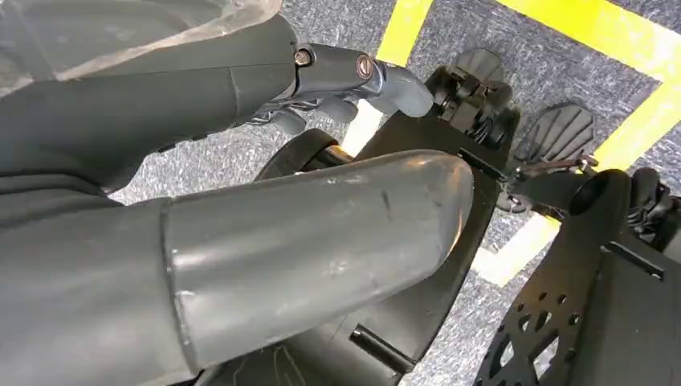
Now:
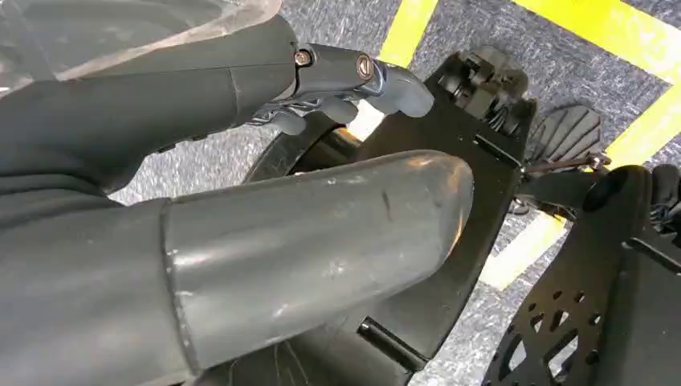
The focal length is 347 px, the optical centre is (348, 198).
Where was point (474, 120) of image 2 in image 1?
[458, 133]
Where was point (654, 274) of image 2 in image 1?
[630, 276]
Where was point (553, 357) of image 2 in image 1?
[537, 356]
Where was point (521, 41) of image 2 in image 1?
[513, 43]
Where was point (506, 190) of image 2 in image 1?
[488, 201]
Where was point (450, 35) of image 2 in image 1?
[444, 39]
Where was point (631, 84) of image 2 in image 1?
[622, 82]
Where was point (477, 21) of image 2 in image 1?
[469, 24]
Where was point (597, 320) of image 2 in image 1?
[576, 320]
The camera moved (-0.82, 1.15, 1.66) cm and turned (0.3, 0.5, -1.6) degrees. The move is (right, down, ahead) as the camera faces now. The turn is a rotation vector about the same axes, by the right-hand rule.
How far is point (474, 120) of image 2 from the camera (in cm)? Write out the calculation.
Match in image 1: (458, 133)
Lens distortion: small
Without the rotation = (458, 133) rotated by (-0.3, -0.5, 1.6) degrees = (456, 138)
Disparity in x = 456 − 474 = -18 px
Pixels from centre = 456 − 348 = 108 px
Depth = (focal length × move right − pixels from centre × move ahead) ÷ disparity = (347 × (-0.82) − 108 × 1.66) ÷ (-18) = (-284.54 − 179.28) ÷ (-18) = -463.82 ÷ (-18) = 25.8 cm
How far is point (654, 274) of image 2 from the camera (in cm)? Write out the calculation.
Match in image 1: (630, 276)
Lens distortion: small
Without the rotation = (630, 276) rotated by (-0.3, -0.5, 1.6) degrees = (623, 285)
Disparity in x = 623 − 654 = -31 px
Pixels from centre = 623 − 348 = 275 px
Depth = (focal length × move right − pixels from centre × move ahead) ÷ disparity = (347 × (-0.82) − 275 × 1.66) ÷ (-31) = (-284.54 − 456.5) ÷ (-31) = -741.04 ÷ (-31) = 23.9 cm
